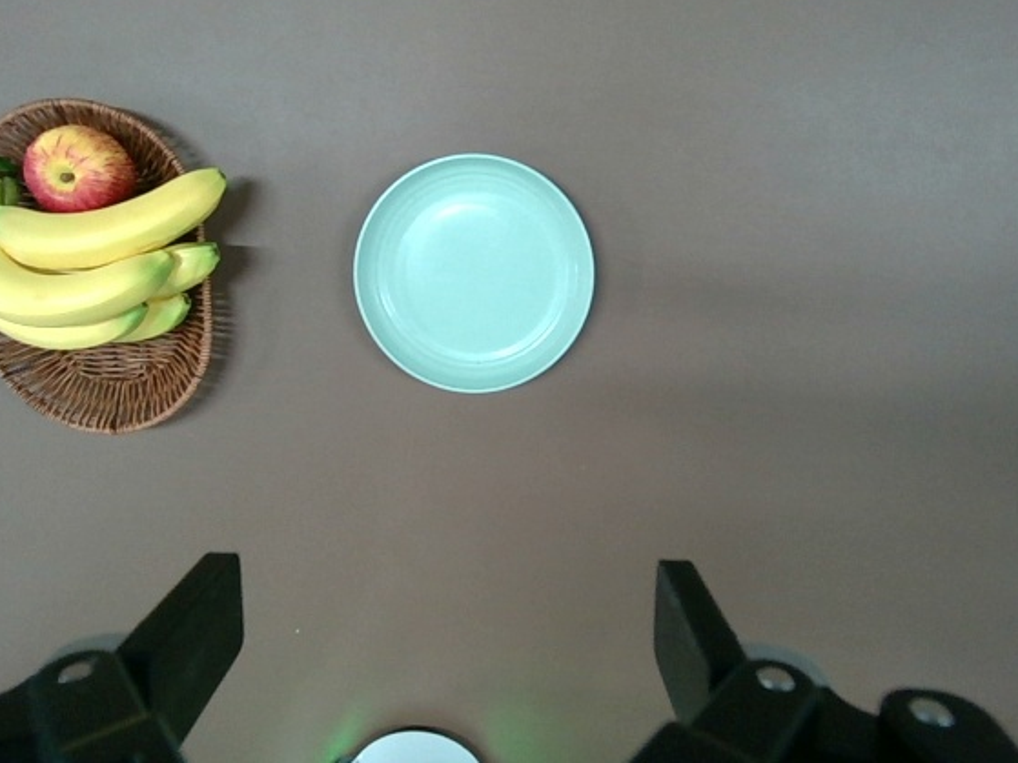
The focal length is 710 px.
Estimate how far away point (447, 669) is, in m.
0.694
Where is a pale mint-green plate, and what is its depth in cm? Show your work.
Position in the image: (474, 272)
Edges: (352, 273), (594, 273)
Size in pixels = 594 - 352 = 242 px
True size ≈ 20.0 cm
Depth = focal length × true size / size in pixels = 710 × 20.0 / 242 = 58.7 cm
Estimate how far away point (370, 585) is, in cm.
67.6
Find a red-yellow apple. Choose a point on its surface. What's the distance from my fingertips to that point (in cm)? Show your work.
Where the fingertips would meet: at (449, 600), depth ≈ 16.4 cm
Red-yellow apple: at (79, 168), depth ≈ 52.7 cm
Ahead = object depth - fingertip depth = 52.7 - 16.4 = 36.3 cm
Right of the fingertips ≈ -30.1 cm
Down from the fingertips ≈ -18.7 cm
Total distance = √(ahead² + right² + down²) = √(36.3² + (-30.1)² + (-18.7)²) = 50.7 cm
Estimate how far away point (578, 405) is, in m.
0.631
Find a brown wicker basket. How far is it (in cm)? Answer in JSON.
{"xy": [106, 390], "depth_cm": 62.6}
